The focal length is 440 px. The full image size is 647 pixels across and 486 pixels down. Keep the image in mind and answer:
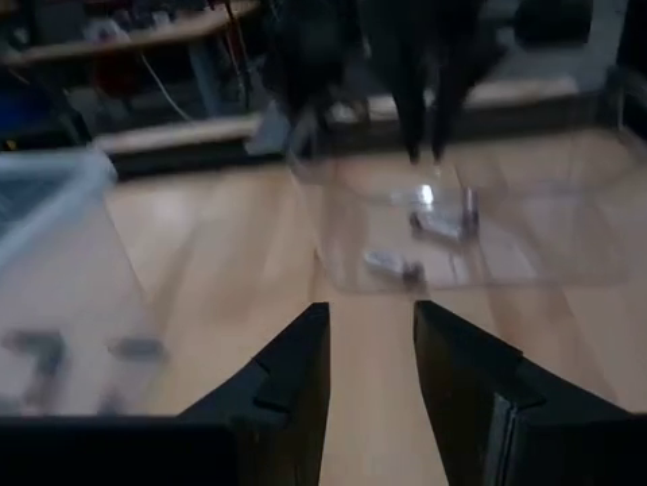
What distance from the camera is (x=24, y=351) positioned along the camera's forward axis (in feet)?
0.682

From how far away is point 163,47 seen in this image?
258.2 centimetres

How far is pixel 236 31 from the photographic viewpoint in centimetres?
271.2

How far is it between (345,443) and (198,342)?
14.1cm

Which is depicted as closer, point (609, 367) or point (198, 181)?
point (609, 367)

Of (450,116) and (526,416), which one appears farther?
(450,116)

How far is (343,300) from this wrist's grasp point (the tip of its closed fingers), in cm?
23.0

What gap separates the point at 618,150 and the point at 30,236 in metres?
0.510

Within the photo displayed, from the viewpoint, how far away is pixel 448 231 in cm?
38.6

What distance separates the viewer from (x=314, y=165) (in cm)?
53.4

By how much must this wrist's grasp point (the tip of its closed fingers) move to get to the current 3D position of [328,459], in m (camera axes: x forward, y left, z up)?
(0.129, 0.008, -0.099)

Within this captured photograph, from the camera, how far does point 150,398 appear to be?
0.957ft

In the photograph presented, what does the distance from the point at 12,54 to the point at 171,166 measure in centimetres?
263.0

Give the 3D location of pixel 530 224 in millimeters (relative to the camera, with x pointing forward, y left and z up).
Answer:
(375, -179, 16)

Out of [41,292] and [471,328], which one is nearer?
[471,328]

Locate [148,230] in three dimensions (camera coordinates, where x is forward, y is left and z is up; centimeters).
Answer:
(47.7, 19.1, 1.4)

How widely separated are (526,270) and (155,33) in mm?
2415

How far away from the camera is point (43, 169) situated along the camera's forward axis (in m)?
0.265

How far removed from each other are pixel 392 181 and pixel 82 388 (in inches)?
13.47

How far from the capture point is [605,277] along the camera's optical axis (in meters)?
0.312

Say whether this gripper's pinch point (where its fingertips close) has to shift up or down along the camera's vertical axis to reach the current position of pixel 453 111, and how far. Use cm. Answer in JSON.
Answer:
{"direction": "up", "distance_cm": 11.2}

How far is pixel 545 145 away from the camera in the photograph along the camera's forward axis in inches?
18.96

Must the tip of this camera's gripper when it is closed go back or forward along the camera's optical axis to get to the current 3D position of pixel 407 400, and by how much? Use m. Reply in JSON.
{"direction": "forward", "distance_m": 0.150}

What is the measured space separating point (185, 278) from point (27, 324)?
0.621ft

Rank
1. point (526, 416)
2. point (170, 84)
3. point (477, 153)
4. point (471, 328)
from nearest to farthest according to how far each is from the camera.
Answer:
1. point (526, 416)
2. point (471, 328)
3. point (477, 153)
4. point (170, 84)

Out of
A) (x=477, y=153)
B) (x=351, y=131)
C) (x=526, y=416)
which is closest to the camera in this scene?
(x=526, y=416)

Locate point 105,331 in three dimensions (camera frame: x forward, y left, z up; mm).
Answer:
(272, 136, -55)
